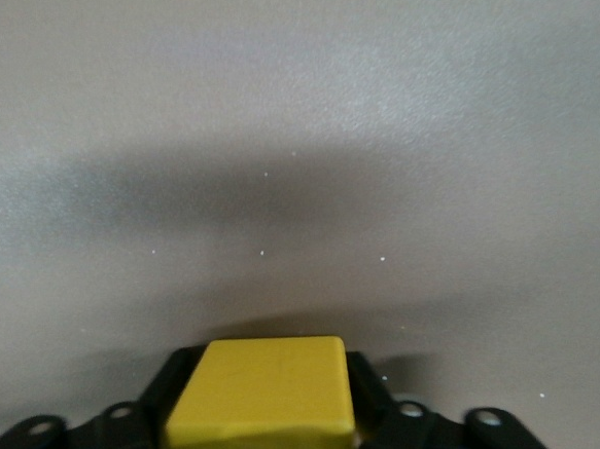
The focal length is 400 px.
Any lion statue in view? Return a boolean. false
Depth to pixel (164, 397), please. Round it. 0.12 meters
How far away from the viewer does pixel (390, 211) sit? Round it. 0.14 meters
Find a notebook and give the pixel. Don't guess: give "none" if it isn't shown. none
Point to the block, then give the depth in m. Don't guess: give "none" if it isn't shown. (262, 407), 0.11 meters
